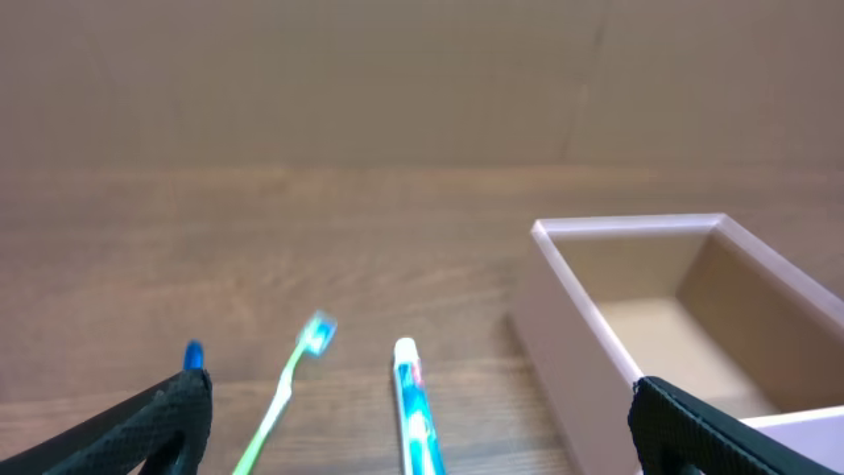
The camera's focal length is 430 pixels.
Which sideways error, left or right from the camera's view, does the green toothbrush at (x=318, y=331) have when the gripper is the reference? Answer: left
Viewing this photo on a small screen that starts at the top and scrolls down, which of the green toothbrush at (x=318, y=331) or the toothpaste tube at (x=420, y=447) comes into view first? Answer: the green toothbrush
